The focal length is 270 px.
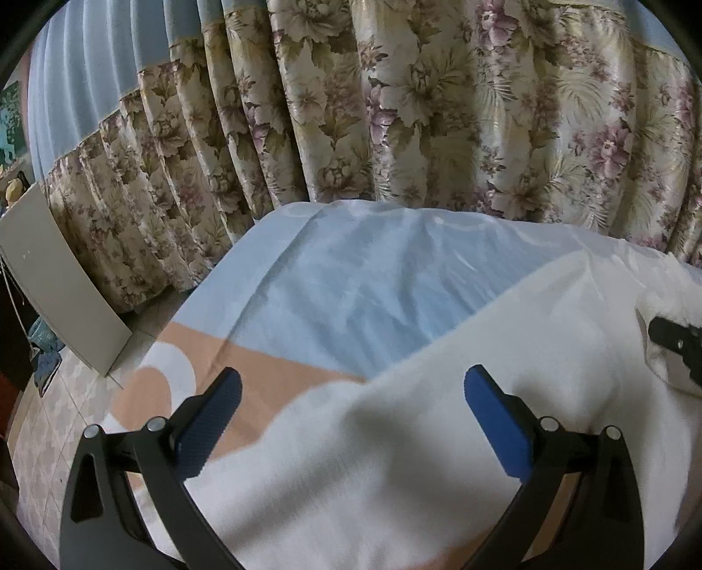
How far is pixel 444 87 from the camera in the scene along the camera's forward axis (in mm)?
399

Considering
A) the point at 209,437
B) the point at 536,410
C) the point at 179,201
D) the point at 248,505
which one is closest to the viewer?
the point at 209,437

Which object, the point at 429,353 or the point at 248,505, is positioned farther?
the point at 429,353

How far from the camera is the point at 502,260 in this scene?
0.237 m

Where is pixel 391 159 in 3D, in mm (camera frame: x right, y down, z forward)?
(67, -219, 422)

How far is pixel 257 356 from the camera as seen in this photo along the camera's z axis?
0.193 m

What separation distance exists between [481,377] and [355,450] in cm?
8.7

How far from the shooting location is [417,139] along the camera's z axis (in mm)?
411

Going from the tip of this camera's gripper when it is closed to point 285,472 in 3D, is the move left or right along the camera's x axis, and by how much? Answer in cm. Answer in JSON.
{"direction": "left", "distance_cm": 3.9}

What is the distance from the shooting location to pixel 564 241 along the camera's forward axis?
24.6 centimetres

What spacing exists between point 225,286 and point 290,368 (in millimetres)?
124

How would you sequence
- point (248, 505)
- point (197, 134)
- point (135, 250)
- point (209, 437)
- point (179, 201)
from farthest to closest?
point (135, 250) → point (179, 201) → point (197, 134) → point (248, 505) → point (209, 437)

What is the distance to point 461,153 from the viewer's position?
481mm

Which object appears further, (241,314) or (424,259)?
(424,259)

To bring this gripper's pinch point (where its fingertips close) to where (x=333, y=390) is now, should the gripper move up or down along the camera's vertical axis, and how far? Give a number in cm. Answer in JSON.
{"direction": "down", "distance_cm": 3.3}

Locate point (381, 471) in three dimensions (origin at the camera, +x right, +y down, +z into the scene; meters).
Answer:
(0.017, 0.103, 0.125)

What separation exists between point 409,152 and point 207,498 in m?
0.512

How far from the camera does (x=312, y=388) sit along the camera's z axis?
17.1 centimetres

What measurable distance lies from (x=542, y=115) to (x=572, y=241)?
0.319 meters

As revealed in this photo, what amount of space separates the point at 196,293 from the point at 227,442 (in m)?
0.168

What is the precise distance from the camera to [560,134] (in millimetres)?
353

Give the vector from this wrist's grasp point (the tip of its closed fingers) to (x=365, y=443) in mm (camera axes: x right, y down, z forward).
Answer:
(8, 56, 9)

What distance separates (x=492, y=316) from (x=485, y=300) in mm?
20

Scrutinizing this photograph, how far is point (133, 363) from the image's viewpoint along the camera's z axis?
35.57 inches

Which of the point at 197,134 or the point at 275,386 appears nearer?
the point at 275,386

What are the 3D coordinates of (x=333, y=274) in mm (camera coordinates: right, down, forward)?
(-17, -13, 248)

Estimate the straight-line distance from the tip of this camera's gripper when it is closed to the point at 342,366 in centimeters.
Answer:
5.5
